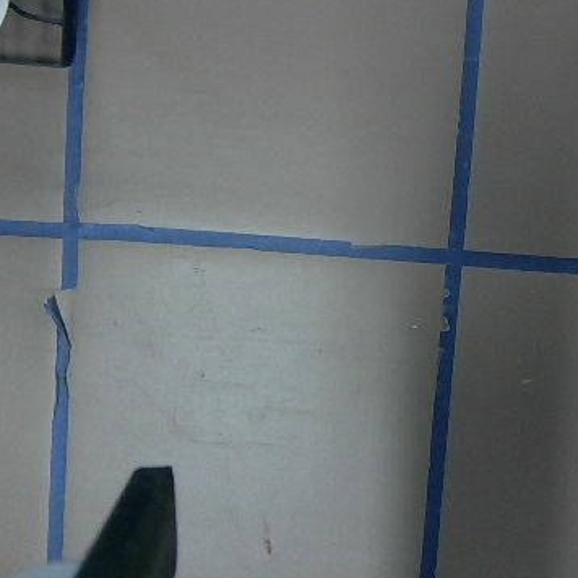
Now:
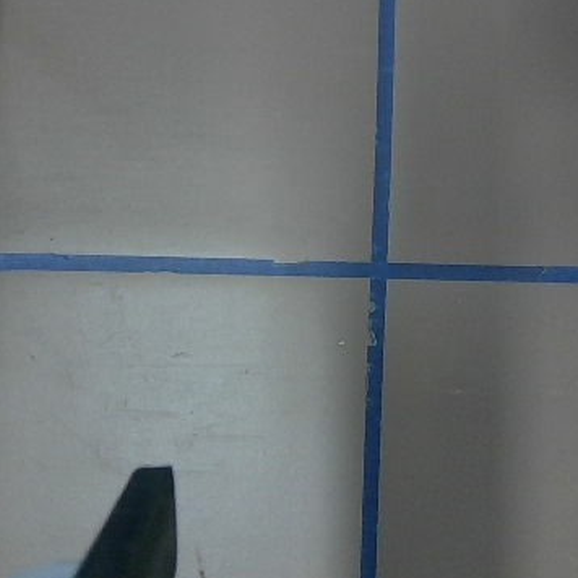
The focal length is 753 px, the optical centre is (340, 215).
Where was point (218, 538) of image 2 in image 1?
[285, 509]
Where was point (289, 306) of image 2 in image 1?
[365, 287]
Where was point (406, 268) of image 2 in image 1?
[482, 257]
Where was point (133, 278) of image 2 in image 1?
[215, 253]
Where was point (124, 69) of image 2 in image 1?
[215, 49]
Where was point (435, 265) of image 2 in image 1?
[512, 255]
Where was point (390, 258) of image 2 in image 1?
[466, 246]
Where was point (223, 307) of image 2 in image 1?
[300, 286]
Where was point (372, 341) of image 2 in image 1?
[445, 327]
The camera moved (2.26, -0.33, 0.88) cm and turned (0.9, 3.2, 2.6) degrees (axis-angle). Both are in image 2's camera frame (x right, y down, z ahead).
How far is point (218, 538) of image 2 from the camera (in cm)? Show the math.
In image 1: (285, 509)
Lens distortion: small
Corrected for the turn = (285, 509) rotated by (-0.9, -3.2, -2.6) degrees = (256, 527)
Shift in x = 256 − 218 = 38 px
Pixels from centre = 256 − 340 = -84 px
Depth = (focal length × move right − pixels from centre × move ahead) ÷ shift = (753 × 2.26 − (-84) × 0.88) ÷ 38 = (1701.78 − (-73.92)) ÷ 38 = 1775.7 ÷ 38 = 46.7 cm
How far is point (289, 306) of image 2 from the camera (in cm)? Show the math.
In image 1: (365, 287)
Lens distortion: small
Corrected for the turn = (365, 287) rotated by (-0.9, -3.2, -2.6) degrees = (326, 299)
Shift in x = 326 − 289 = 37 px
Pixels from centre = 326 − 340 = -14 px
Depth = (focal length × move right − pixels from centre × move ahead) ÷ shift = (753 × 2.26 − (-14) × 0.88) ÷ 37 = (1701.78 − (-12.32)) ÷ 37 = 1714.1 ÷ 37 = 46.3 cm
